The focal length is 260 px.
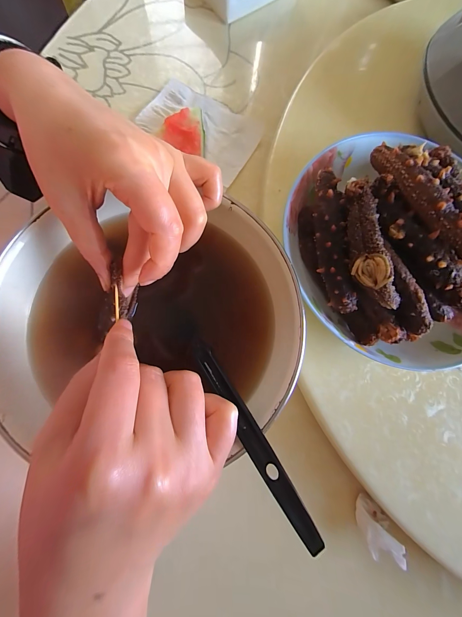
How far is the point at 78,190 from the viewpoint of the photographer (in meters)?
0.14

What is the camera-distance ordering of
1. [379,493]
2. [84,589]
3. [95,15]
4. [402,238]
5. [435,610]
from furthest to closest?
[95,15] > [435,610] > [379,493] > [402,238] > [84,589]

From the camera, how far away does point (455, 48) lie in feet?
0.67

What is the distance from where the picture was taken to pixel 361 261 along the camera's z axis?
17.4 centimetres

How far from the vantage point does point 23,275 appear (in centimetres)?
18.2

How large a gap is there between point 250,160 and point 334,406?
0.26 metres

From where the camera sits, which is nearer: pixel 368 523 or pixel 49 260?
pixel 49 260

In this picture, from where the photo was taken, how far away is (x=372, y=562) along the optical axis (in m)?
0.23

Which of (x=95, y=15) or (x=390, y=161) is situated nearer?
(x=390, y=161)

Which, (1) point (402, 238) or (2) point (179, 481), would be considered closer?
(2) point (179, 481)

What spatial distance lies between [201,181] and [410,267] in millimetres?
158

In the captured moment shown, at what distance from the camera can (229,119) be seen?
287 mm

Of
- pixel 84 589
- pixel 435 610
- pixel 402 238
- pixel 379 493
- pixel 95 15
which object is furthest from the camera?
pixel 95 15

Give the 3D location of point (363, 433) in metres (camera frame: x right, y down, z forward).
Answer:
(0.109, 0.101, 0.215)

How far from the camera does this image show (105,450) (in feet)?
0.34

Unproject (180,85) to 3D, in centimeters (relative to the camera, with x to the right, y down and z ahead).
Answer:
(-5.9, -26.2, 28.8)

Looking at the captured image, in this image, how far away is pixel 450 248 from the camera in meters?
0.17

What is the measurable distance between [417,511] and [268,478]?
0.15 metres

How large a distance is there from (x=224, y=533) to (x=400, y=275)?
25.4 centimetres

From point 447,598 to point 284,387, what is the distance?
0.839 feet

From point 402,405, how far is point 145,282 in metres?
0.23

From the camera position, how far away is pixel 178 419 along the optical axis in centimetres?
13.1

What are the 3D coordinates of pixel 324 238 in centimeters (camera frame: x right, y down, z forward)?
(7.0, -5.3, 18.7)
